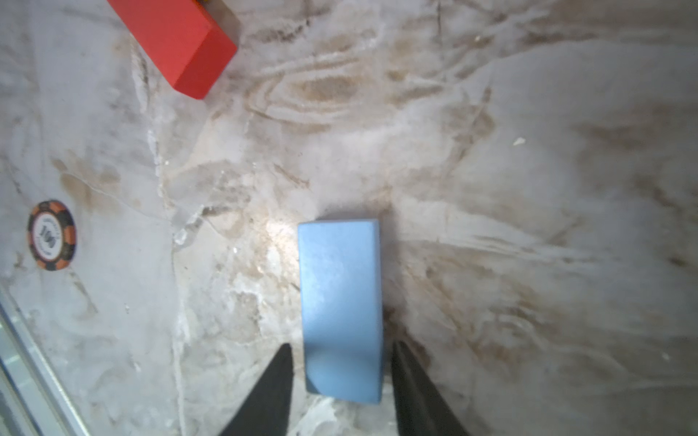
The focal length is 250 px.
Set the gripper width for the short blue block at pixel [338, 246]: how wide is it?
3 centimetres
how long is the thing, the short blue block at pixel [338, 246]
6 centimetres
